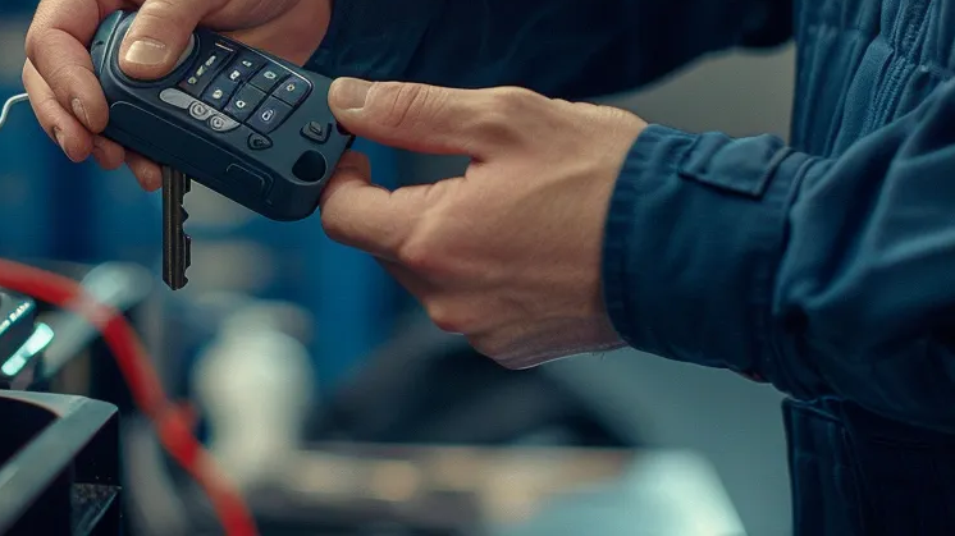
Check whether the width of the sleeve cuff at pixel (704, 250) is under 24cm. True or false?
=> True
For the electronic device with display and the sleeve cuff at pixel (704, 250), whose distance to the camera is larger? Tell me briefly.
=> Probably the electronic device with display.
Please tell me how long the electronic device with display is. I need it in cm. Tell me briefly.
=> I make the electronic device with display about 12.5cm.
